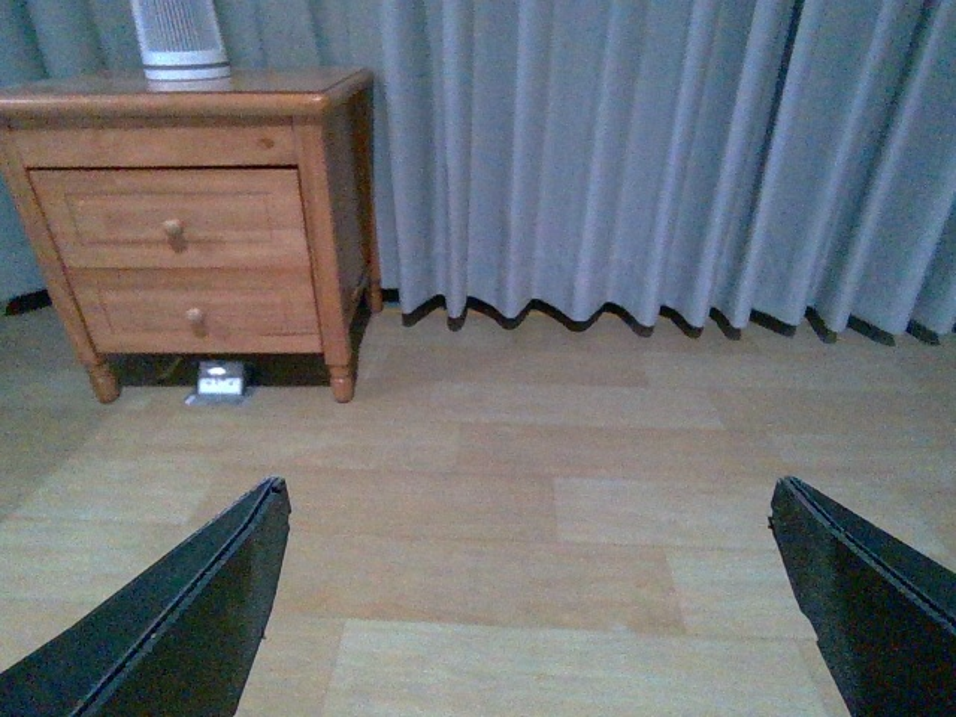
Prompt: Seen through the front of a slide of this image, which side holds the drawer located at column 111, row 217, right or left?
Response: Left.

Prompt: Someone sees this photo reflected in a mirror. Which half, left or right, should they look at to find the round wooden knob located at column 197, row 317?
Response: Right.

